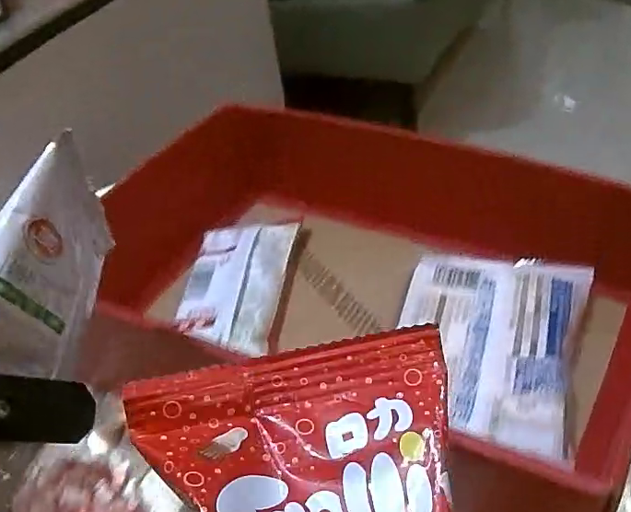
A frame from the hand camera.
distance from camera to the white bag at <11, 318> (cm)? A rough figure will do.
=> 18cm
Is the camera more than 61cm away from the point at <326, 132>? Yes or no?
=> no
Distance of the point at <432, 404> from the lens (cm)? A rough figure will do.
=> 15cm
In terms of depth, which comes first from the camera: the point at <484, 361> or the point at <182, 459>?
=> the point at <182, 459>
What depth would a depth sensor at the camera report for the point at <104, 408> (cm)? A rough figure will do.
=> 34cm
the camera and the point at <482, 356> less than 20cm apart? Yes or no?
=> no
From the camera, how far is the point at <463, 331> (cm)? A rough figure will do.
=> 32cm
